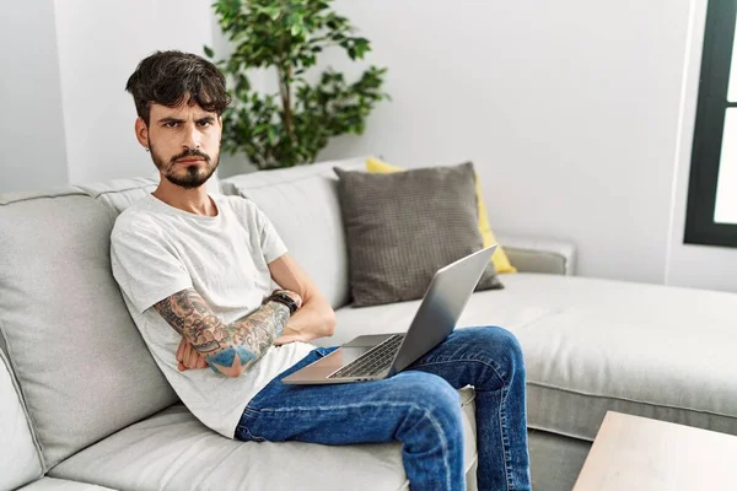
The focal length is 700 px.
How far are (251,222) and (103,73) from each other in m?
0.70

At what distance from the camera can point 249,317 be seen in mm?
1505

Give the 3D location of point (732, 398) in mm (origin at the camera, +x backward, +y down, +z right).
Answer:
(-1607, 349, 831)

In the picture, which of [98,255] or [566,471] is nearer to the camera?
[98,255]

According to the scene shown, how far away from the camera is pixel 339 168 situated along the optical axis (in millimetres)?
2406

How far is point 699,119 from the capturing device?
2672 mm

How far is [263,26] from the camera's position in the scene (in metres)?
2.57

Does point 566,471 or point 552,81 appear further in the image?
point 552,81

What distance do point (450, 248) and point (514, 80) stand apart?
914 mm

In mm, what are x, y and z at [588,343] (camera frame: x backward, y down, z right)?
(-1855, 257, 581)

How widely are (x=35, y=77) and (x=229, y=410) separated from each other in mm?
1115

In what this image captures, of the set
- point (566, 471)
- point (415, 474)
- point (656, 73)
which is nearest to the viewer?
point (415, 474)

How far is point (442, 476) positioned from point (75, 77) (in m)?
1.44

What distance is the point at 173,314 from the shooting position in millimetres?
1347

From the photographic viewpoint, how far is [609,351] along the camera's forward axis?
1.80 meters

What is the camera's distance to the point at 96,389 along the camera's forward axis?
4.51ft

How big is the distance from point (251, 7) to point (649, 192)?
163 centimetres

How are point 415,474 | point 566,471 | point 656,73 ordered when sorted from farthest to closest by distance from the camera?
point 656,73 > point 566,471 > point 415,474

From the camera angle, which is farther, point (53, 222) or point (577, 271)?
point (577, 271)

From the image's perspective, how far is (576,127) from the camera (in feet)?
9.07

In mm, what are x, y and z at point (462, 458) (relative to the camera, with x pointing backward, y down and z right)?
(-1269, 384, 169)

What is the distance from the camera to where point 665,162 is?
8.66ft

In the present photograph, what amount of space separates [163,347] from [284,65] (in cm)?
156
